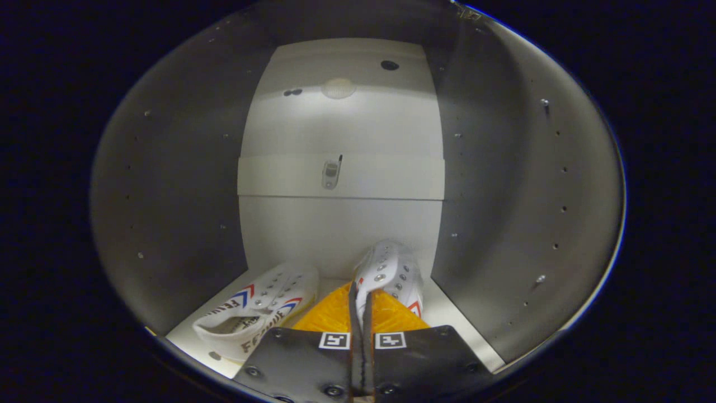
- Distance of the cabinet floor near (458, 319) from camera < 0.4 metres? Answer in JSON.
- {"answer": true}
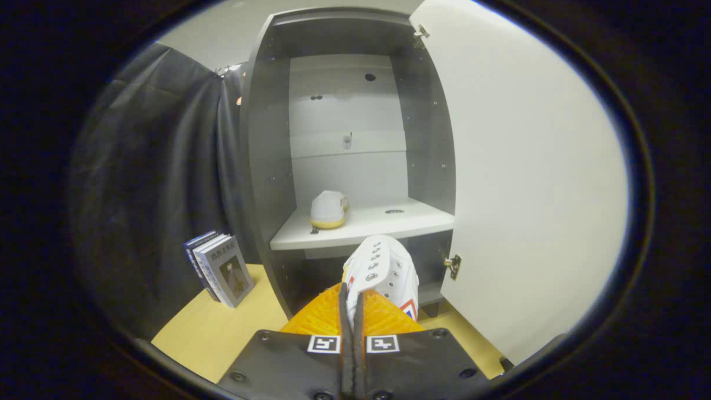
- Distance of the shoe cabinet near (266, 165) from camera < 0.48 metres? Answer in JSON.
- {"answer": true}
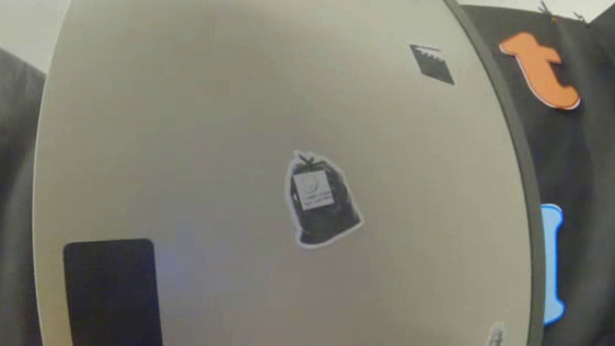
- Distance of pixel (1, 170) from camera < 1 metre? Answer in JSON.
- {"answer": true}
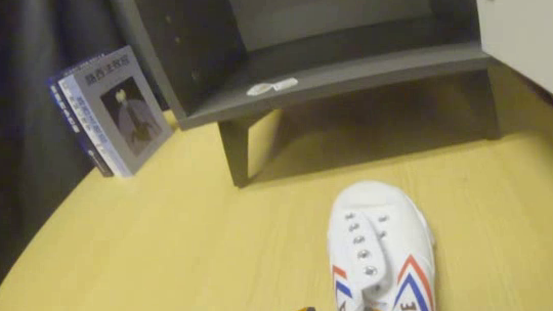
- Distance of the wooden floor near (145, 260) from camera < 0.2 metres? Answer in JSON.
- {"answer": false}
